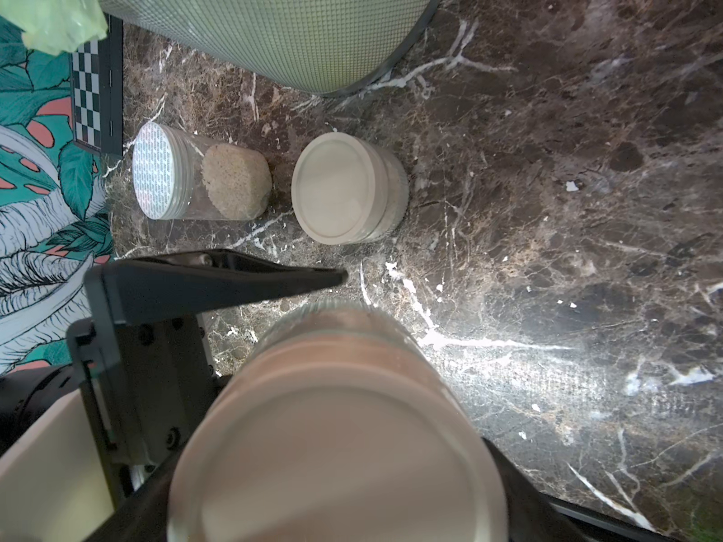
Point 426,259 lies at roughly 11 in from the camera.
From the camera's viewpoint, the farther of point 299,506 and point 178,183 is point 178,183.
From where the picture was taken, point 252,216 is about 14 in away.
